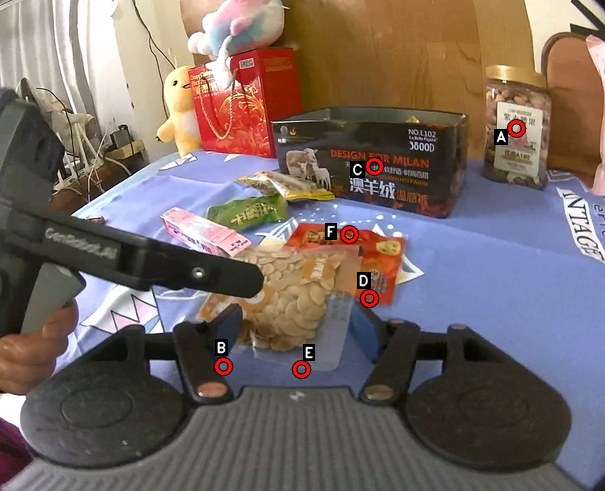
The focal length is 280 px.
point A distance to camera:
23.6cm
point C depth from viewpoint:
24.7cm
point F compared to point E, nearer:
Point E
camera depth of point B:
14.6cm
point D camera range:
16.7cm
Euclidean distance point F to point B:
13.5cm
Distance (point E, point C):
18.9cm
